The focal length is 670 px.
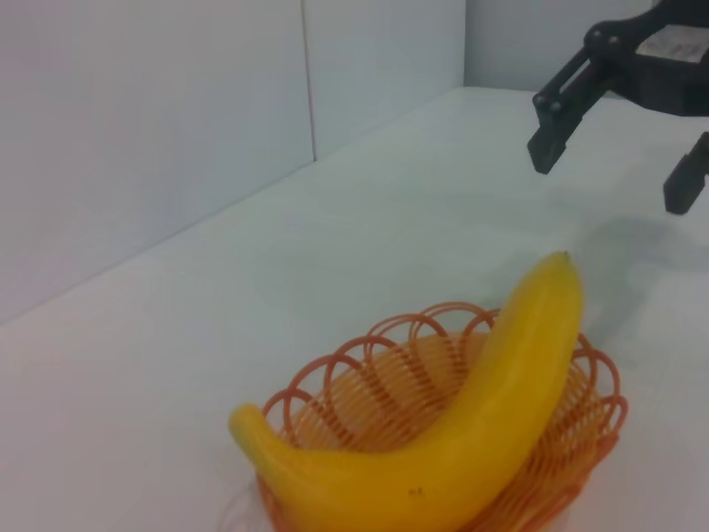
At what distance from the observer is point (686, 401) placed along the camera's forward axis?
13.85 inches

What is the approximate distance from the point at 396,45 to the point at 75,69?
0.417 metres

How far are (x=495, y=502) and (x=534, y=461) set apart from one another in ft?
0.099

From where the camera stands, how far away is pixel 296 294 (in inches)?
18.43

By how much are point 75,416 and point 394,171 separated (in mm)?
396

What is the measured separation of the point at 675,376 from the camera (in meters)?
0.369

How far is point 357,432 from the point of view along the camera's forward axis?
0.312 m

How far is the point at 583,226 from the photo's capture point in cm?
53.6

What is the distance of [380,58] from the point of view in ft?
2.454

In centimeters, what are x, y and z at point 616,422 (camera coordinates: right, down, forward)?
(12.3, 7.0, 31.0)

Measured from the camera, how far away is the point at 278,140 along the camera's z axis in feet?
2.084

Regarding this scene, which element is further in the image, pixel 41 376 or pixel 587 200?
pixel 587 200

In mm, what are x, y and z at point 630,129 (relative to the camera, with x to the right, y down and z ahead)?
(307, -152, 736)

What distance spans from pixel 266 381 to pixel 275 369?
0.039 ft

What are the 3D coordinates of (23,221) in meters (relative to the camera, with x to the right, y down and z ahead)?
(-0.209, -0.031, 0.442)

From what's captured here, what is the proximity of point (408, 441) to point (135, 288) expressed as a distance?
0.255 m

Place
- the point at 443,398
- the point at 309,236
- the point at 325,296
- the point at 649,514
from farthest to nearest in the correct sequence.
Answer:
1. the point at 309,236
2. the point at 325,296
3. the point at 443,398
4. the point at 649,514

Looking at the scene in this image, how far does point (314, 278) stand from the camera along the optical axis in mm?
486

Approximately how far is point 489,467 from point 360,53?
0.544 m

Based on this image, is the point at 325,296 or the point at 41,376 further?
the point at 325,296

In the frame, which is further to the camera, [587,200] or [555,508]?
[587,200]

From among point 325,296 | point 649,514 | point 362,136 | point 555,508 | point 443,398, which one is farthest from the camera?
point 362,136

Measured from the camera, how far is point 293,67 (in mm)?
626
